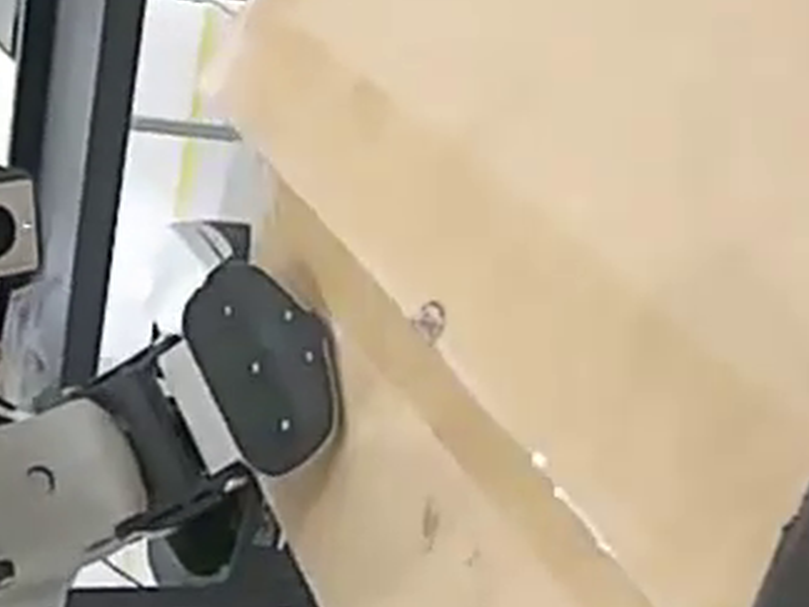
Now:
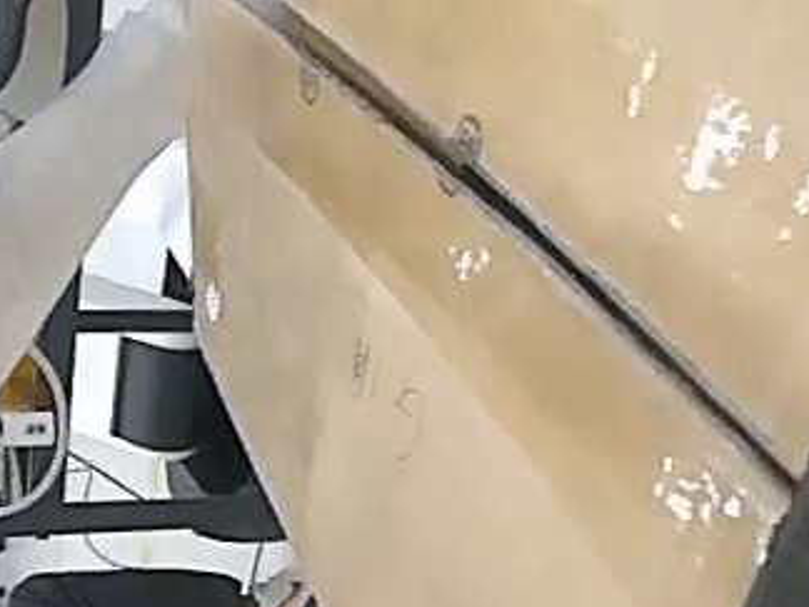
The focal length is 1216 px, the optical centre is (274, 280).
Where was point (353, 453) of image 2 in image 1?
[410, 581]
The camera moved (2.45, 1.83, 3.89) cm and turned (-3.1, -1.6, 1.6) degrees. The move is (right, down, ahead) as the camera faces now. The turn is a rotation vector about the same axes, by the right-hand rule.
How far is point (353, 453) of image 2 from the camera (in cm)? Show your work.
Same point in image 1: (410, 581)
Lens distortion: small
Without the rotation = (410, 581) rotated by (3.1, 1.6, -1.6) degrees = (450, 509)
Parallax in x = 450 - 353 = 97 px
Pixels from centre = 450 - 274 = 176 px
Depth = (focal length × move right - pixels from centre × move ahead) / parallax = (1216 × 2.45 - 176 × 3.89) / 97 = (2979.2 - 684.64) / 97 = 2294.56 / 97 = 23.7 cm
